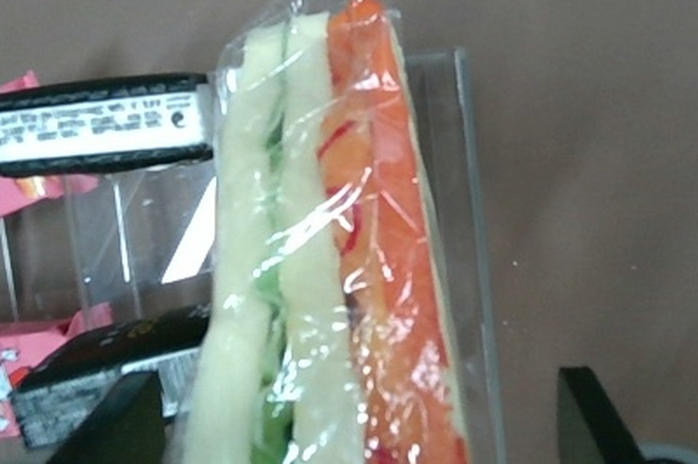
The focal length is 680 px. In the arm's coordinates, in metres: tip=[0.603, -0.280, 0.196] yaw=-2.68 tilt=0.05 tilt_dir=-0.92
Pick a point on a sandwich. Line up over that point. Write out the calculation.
Sandwich: at (349, 302)
Spot straight below the gripper: (366, 374)
Offset right in the picture ≈ -0.001 m
Offset up in the picture ≈ 0.022 m
Picture right, in the arm's axes = (cos(yaw), sin(yaw)) = (cos(-2.68), sin(-2.68)) = (-0.895, -0.445)
Picture up, in the arm's axes = (-sin(yaw), cos(yaw)) = (0.445, -0.895)
Move = offset right * picture right + offset up * picture up = -0.001 * (-0.895, -0.445) + 0.022 * (0.445, -0.895) = (0.011, -0.019) m
Goal = tip + move = (0.603, -0.280) + (0.011, -0.019) = (0.614, -0.299) m
Distance to move = sqrt(0.011^2 + (-0.019)^2) = 0.022 m
Lined up already (within 0.02 m)? 0.022 >= 0.02, so no
